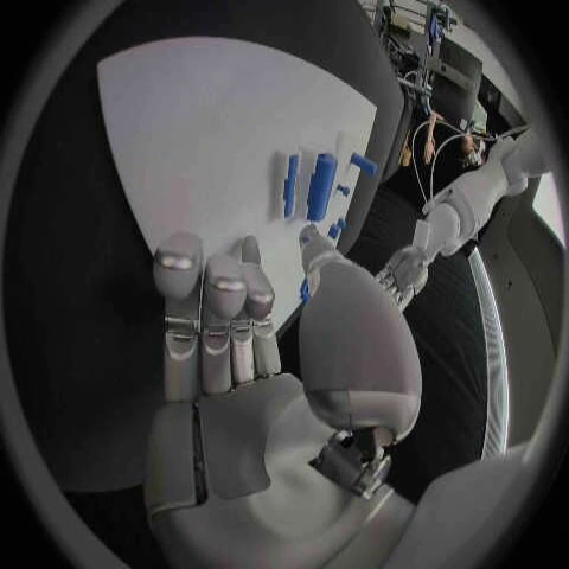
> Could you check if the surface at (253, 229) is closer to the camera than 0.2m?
yep
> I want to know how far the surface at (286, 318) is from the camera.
0.397m
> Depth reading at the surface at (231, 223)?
0.129m
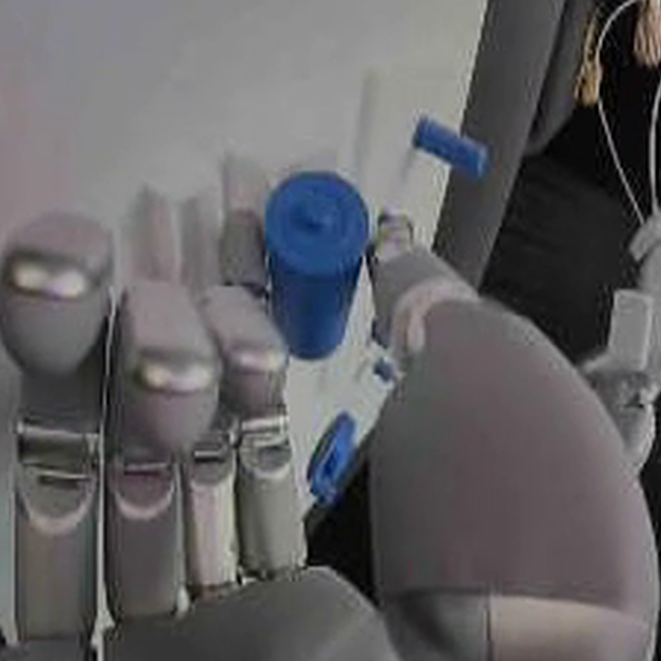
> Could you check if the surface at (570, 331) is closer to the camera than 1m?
nope
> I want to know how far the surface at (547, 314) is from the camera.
1.359m
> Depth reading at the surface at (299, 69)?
0.143m
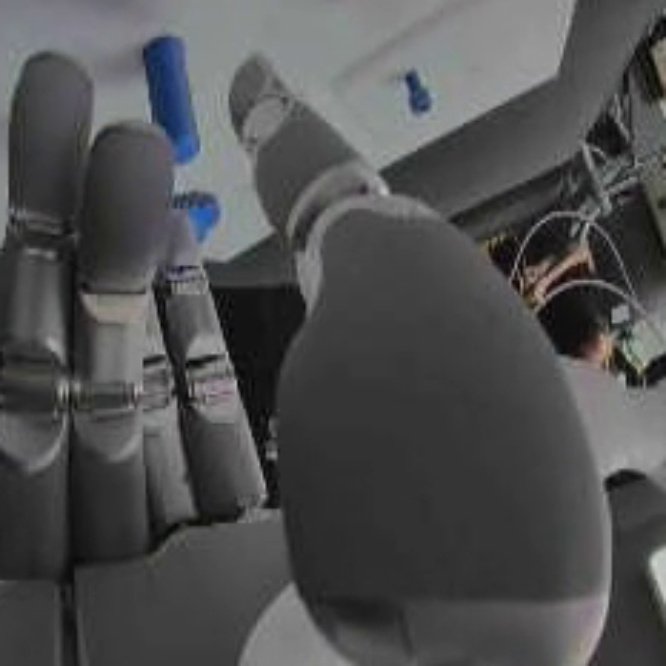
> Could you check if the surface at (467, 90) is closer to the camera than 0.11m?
nope
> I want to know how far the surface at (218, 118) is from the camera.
0.193m
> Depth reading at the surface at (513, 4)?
0.182m
